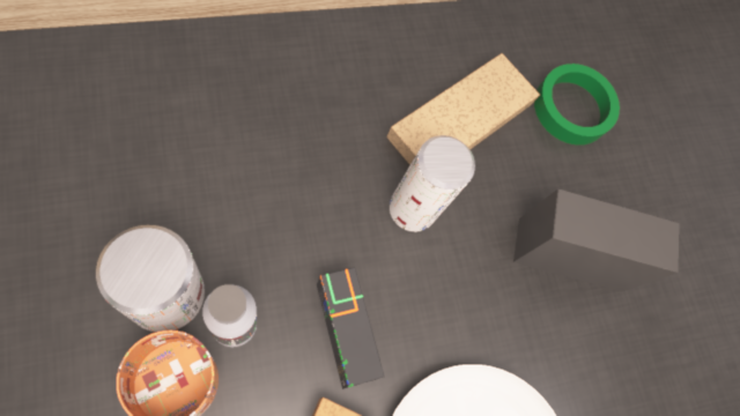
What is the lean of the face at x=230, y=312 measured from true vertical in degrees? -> 89
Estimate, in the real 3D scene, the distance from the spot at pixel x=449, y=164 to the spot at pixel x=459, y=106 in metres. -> 0.172
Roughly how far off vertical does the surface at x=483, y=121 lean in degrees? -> 90
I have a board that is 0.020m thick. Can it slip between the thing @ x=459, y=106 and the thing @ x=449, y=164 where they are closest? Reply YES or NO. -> NO
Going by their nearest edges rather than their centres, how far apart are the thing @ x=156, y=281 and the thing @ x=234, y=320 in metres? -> 0.013
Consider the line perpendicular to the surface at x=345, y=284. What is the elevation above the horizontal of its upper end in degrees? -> 90
